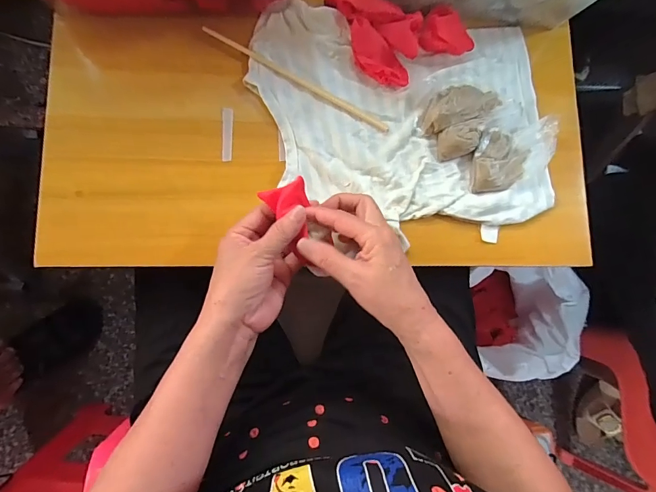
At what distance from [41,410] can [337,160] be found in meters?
0.82

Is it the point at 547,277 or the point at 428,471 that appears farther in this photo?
the point at 547,277

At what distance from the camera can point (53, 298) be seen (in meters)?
0.81

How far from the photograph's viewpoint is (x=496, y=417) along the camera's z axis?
31.9 centimetres

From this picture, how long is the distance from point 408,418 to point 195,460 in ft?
0.66

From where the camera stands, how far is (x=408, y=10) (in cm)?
42.9

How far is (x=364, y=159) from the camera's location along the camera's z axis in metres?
0.42

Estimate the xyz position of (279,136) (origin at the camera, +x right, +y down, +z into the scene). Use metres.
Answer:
(-0.052, -0.120, 0.419)

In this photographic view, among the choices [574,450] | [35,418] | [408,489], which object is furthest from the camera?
[574,450]

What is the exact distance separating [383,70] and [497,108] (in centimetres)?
13.8

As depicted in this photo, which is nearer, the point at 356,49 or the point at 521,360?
the point at 356,49

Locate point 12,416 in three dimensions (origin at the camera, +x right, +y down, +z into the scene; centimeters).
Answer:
(-66.8, 36.1, 82.0)

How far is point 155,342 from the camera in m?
0.44

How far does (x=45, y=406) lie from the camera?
78.7 cm

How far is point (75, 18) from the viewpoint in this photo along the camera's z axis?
1.374ft

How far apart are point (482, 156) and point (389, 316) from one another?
227 mm

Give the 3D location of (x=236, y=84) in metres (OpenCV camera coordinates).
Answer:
(-0.101, -0.178, 0.423)

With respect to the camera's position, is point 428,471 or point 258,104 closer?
point 428,471

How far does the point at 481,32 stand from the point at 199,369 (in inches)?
18.90

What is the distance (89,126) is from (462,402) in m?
0.44

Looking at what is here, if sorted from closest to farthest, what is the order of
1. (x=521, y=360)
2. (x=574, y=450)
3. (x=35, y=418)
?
(x=521, y=360), (x=35, y=418), (x=574, y=450)

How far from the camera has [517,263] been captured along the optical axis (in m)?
0.43

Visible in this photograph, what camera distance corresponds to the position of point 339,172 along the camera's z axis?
0.41m
